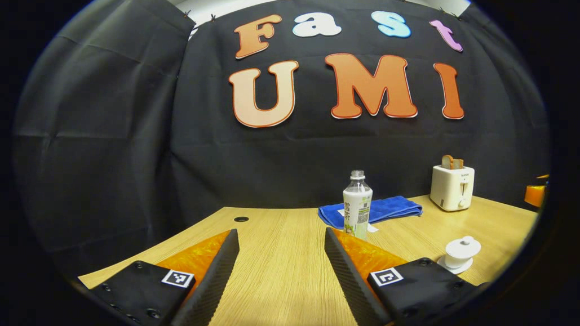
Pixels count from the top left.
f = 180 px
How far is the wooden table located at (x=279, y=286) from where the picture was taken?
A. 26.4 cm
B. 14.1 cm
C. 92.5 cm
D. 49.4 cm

A

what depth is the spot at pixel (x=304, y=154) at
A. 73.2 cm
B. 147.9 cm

A

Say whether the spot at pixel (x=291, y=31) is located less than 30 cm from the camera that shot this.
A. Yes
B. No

B

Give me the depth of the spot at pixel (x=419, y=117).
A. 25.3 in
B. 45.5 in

A

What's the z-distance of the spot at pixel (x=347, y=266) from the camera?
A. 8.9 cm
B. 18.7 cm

A

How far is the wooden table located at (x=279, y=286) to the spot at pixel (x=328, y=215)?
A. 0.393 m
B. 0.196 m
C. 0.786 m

A

